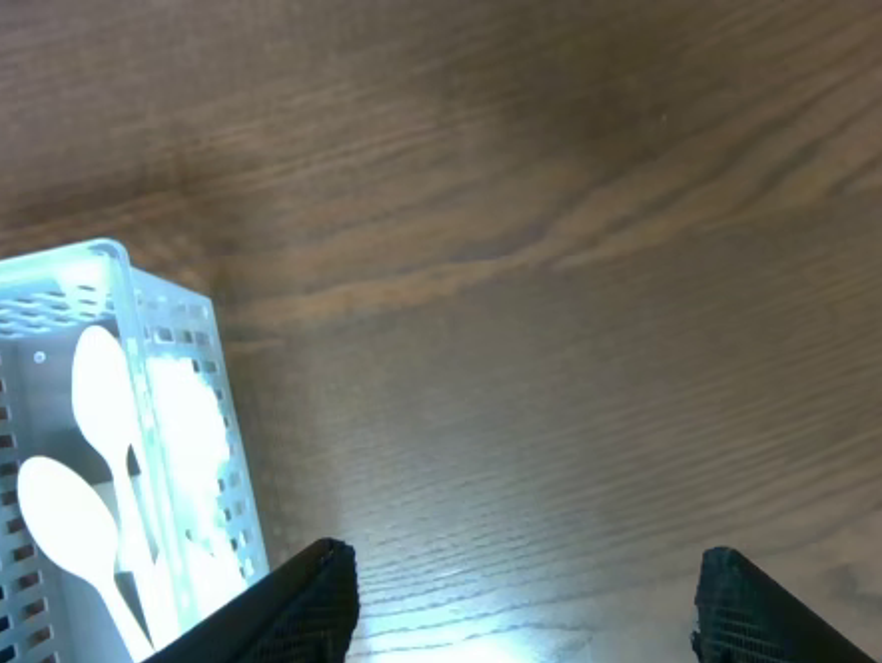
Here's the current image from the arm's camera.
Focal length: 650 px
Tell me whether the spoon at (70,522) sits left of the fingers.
yes
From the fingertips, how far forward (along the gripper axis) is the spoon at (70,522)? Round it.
about 17 cm
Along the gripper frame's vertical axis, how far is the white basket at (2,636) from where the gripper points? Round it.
16 cm down
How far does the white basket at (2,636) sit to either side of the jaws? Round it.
23 cm to the left
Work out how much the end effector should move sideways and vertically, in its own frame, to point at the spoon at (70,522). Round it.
21 cm to the left and 13 cm down
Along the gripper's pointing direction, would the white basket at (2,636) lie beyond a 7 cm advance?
yes
